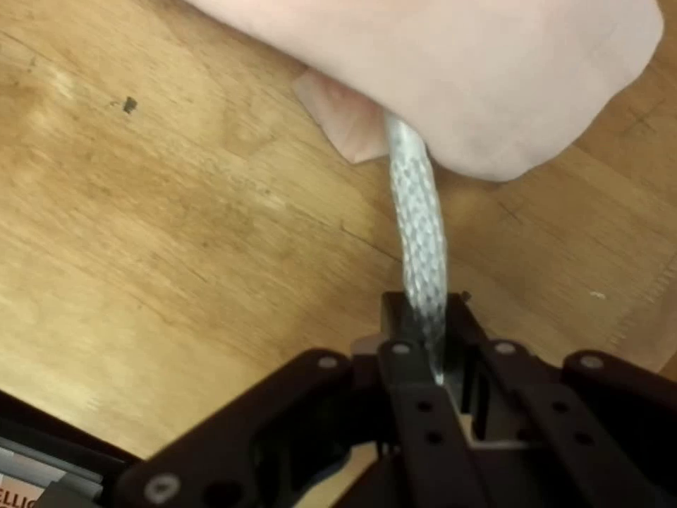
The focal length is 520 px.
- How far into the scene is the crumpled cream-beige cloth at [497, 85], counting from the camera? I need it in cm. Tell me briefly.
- Around 17.4cm.
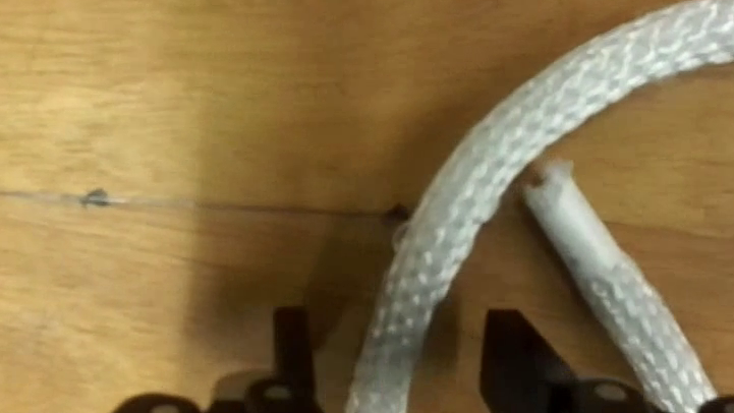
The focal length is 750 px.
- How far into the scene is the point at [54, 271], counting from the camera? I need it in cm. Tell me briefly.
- Around 16.7cm.
